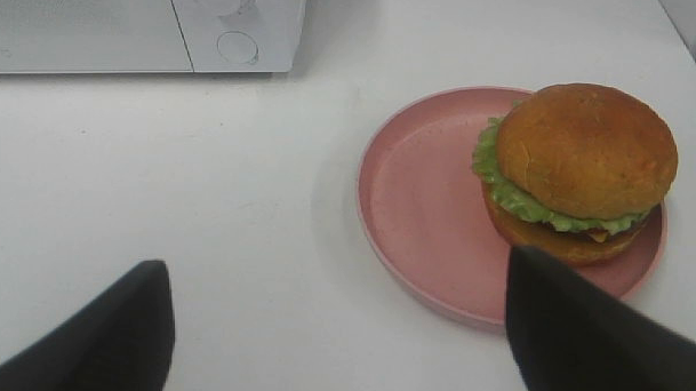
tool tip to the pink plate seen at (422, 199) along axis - 29 cm
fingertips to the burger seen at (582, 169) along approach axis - 20 cm
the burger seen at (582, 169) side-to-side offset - 14 cm right
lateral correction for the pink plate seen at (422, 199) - right
